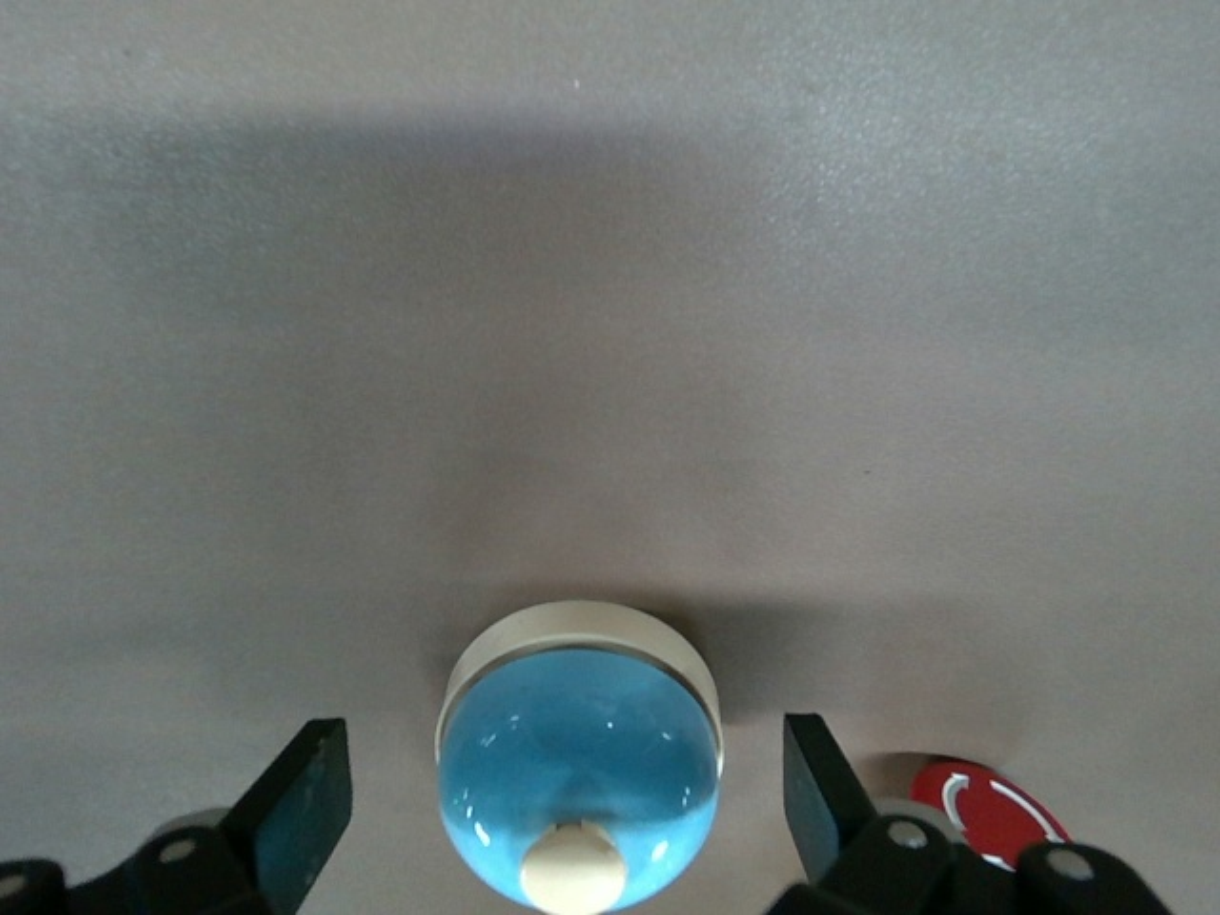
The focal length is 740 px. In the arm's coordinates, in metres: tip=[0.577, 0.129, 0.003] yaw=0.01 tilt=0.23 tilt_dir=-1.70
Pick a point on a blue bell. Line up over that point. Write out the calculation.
Blue bell: at (584, 761)
Spot straight below the gripper: (565, 729)
Gap right in the picture ≈ 0.005 m
Gap up in the picture ≈ 0.015 m, ignoring height (the point only appears below the landing spot because of the viewpoint)
Picture right, in the arm's axes = (cos(yaw), sin(yaw)) = (cos(0.01), sin(0.01)) = (1.000, 0.010)
Picture up, in the arm's axes = (-sin(yaw), cos(yaw)) = (-0.010, 1.000)
Move = gap right × picture right + gap up × picture up = 0.005 × (1.000, 0.010) + 0.015 × (-0.010, 1.000) = (0.005, 0.015) m
New position = tip + move = (0.577, 0.129) + (0.005, 0.015) = (0.582, 0.144) m
Distance to move = √(0.005² + 0.015²) = 0.016 m
Lined up before the move (within 0.02 m)? 0.016 < 0.02, so yes
